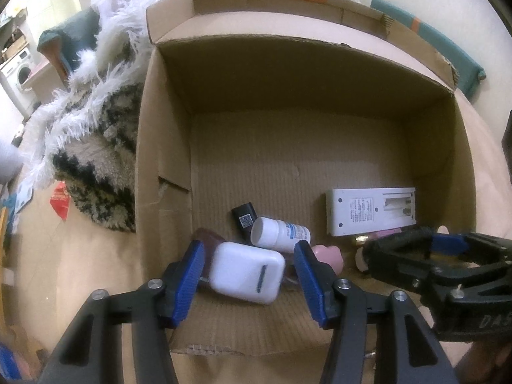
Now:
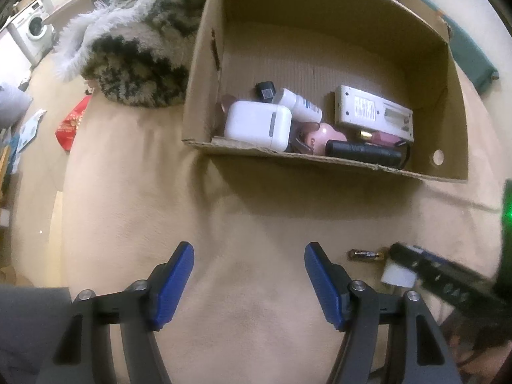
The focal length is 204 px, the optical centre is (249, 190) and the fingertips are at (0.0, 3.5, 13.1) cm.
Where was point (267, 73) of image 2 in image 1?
[243, 186]
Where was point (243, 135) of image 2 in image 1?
[230, 289]
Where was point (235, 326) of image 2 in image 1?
out of view
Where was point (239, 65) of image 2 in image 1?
[210, 181]
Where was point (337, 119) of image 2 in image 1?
[329, 231]
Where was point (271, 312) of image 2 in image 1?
out of view
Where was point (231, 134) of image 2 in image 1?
[216, 286]
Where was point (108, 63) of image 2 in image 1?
[73, 181]
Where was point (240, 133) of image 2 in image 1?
[226, 286]
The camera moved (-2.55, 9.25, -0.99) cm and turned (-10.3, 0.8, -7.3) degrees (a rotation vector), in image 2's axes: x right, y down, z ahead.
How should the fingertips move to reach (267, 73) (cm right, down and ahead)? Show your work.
Match in image 1: (243, 186)
Lens distortion: too large to triangulate
Depth ≈ 20.0 cm
Right of the camera ≈ 2.0 cm
Down from the camera ≈ -13.0 cm
From the fingertips = (right, down, depth) - fingertips = (2.0, -13.0, 20.0) - (0.0, 3.5, 13.1) = (2.0, -16.5, 6.9) cm
Is that point where the fingertips would close? no
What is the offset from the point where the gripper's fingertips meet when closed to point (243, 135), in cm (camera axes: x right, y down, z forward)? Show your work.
Match in image 1: (230, 289)
Lens distortion: too large to triangulate
Depth ≈ 16.1 cm
Right of the camera = (x - centre x) · depth / focal length = (243 - 249) · 16.1 / 204 = -0.5 cm
Down from the camera = (y - centre y) · depth / focal length = (135 - 190) · 16.1 / 204 = -4.3 cm
From the fingertips = (right, down, depth) - fingertips = (-0.5, -4.3, 16.1) - (0.0, 3.5, 13.1) = (-0.5, -7.8, 3.0) cm
Is that point where the fingertips would close? no
